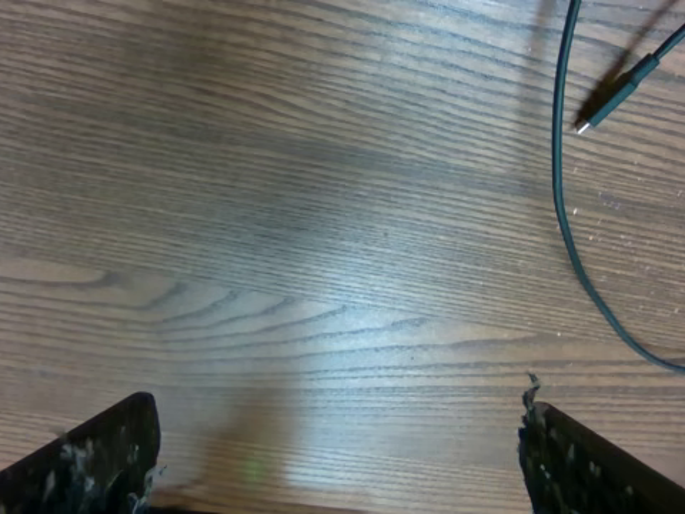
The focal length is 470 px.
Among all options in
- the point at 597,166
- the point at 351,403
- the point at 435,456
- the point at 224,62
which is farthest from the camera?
the point at 435,456

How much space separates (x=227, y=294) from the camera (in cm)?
26.6

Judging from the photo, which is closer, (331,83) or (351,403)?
(331,83)

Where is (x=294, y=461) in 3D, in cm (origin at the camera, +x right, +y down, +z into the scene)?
(-3.4, 14.6, 33.1)

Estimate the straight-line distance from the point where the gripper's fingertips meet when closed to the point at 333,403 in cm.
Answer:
21.8

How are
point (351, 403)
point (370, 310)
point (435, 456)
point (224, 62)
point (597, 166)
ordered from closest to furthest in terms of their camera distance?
point (224, 62), point (597, 166), point (370, 310), point (351, 403), point (435, 456)

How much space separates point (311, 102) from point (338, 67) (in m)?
0.020

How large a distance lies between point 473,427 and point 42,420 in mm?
292

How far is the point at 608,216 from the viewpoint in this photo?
9.59 inches

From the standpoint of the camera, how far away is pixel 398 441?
321 millimetres

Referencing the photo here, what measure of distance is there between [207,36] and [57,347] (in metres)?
0.207

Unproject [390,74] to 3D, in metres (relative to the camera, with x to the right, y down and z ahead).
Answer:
(0.022, -0.083, 0.212)

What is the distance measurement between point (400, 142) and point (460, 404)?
0.590 ft

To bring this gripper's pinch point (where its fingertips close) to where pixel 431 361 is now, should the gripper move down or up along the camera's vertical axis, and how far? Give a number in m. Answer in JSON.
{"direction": "down", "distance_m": 0.031}

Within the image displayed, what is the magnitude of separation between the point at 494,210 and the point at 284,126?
0.116 meters

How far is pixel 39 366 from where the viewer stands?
29.0cm

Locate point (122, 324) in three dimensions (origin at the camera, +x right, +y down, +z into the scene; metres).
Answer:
(-0.131, 0.040, 0.275)

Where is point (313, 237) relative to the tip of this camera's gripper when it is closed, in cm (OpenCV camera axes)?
(-1.6, -4.4, 15.4)

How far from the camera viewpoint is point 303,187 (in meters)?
0.236

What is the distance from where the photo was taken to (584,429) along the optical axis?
0.255 feet

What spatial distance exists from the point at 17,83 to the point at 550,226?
0.270m

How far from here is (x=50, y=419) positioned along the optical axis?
31.1cm

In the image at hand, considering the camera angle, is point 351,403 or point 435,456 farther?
point 435,456

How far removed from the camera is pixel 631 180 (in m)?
0.234

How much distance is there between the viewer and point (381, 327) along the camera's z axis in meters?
0.277

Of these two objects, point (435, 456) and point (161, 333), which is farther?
point (435, 456)

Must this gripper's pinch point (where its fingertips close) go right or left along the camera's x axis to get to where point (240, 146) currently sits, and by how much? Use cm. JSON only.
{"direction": "left", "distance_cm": 5.0}
